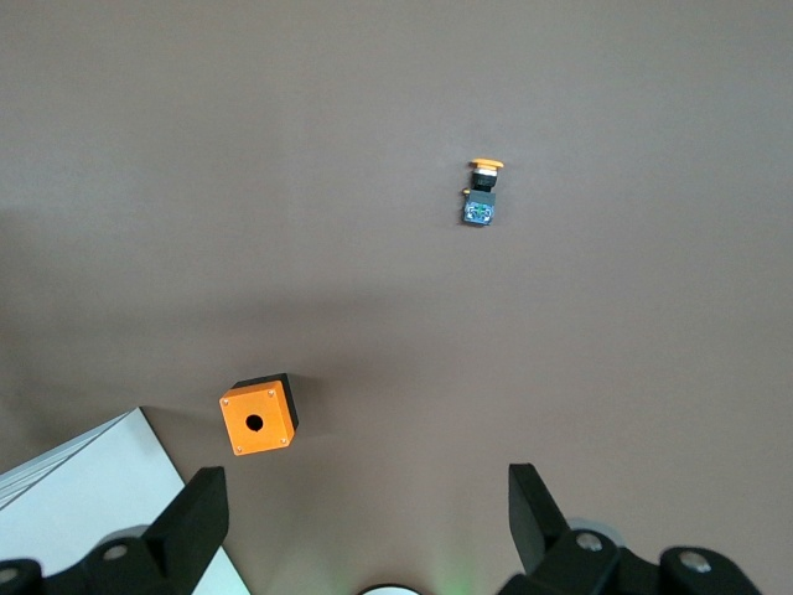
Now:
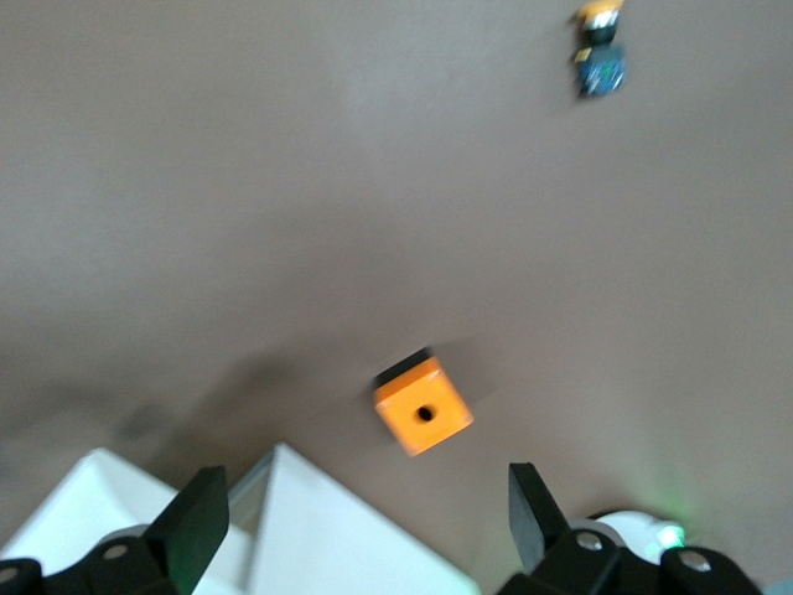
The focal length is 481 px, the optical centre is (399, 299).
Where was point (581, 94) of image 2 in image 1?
[462, 219]
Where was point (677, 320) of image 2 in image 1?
[500, 429]
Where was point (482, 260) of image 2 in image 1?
[351, 319]
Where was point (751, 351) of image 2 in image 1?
[559, 481]
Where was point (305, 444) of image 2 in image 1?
[160, 417]
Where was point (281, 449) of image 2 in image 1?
[135, 412]
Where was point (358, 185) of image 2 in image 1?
[273, 226]
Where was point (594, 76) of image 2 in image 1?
[470, 209]
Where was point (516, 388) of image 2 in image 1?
[349, 437]
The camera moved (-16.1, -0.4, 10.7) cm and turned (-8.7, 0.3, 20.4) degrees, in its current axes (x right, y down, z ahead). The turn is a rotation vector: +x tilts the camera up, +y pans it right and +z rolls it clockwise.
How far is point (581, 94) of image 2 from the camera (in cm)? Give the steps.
Same point in image 1: (462, 219)
Lens distortion: small
Corrected for the turn = (462, 219) rotated by (8.7, -0.3, -20.4) degrees = (416, 125)
Disparity in x = 416 - 581 = -165 px
Pixels from centre = 416 - 399 = 17 px
Depth = (focal length * move right - pixels from centre * move ahead) / disparity = (481 * (-16.1) - 17 * 10.7) / (-165) = (-7744.1 - 181.9) / (-165) = -7926 / (-165) = 48.0 cm
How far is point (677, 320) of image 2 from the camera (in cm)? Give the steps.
Same point in image 1: (500, 429)
Lens distortion: small
Corrected for the turn = (500, 429) rotated by (8.7, -0.3, -20.4) degrees = (521, 313)
Disparity in x = 521 - 677 = -156 px
Pixels from centre = 521 - 399 = 122 px
Depth = (focal length * move right - pixels from centre * move ahead) / disparity = (481 * (-16.1) - 122 * 10.7) / (-156) = (-7744.1 - 1305.4) / (-156) = -9049.5 / (-156) = 58.0 cm
